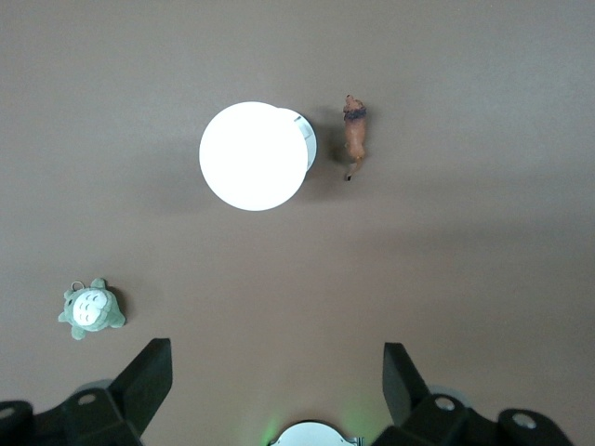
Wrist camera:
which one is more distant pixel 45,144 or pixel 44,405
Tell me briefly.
Out of pixel 45,144 and pixel 44,405, the one further from the camera is pixel 44,405.
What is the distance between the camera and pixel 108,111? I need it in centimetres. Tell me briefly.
Measured from the camera, pixel 108,111 is 60.4 centimetres away.
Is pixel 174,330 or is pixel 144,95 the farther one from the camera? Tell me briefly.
Given pixel 174,330 and pixel 144,95, the farther one from the lens is pixel 174,330.
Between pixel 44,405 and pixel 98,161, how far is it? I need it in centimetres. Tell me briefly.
Taking depth into account, pixel 98,161 and pixel 44,405 are 53.2 centimetres apart.
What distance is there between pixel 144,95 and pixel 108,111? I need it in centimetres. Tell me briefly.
The segment joining pixel 144,95 and pixel 108,111 has a length of 7.0 centimetres.
